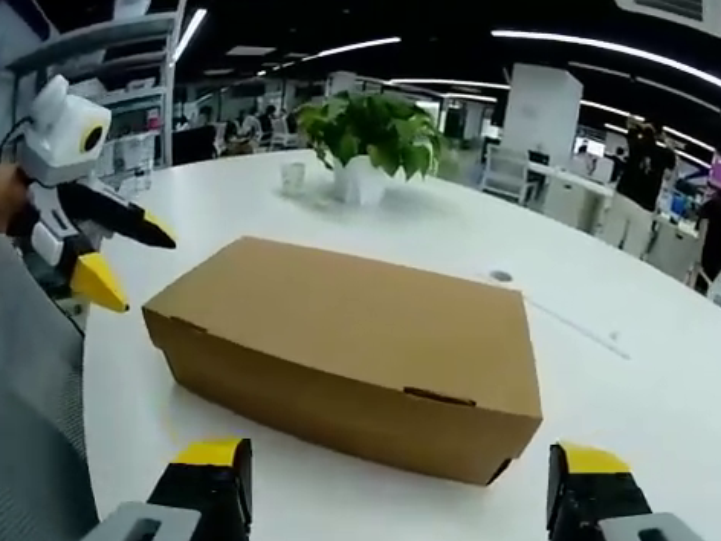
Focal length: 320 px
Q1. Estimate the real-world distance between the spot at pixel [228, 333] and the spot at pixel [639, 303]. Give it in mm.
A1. Just about 684 mm.

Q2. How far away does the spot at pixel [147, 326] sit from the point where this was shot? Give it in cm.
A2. 23.1 cm from the camera.

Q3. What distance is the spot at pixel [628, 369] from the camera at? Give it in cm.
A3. Estimated at 29.8 cm.

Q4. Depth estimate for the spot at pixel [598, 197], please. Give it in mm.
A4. Estimated at 2504 mm.

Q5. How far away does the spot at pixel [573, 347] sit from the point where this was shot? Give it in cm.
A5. I'd say 34.0 cm.

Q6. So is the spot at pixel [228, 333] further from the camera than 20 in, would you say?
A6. No.

